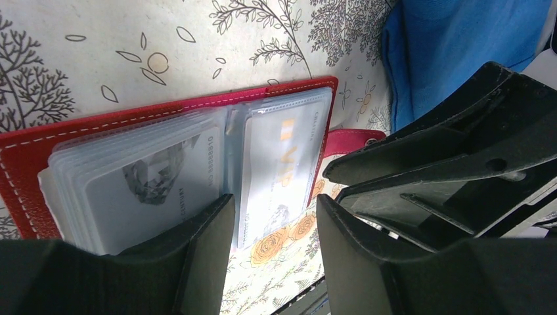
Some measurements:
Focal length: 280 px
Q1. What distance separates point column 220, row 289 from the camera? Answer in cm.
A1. The depth is 11.1 cm.

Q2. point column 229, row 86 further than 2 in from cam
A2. Yes.

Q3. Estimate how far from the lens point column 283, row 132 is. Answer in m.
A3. Its depth is about 0.144 m.

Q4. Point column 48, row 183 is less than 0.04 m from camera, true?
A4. No.

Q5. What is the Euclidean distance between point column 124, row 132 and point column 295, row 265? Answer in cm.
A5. My estimate is 22.1 cm.

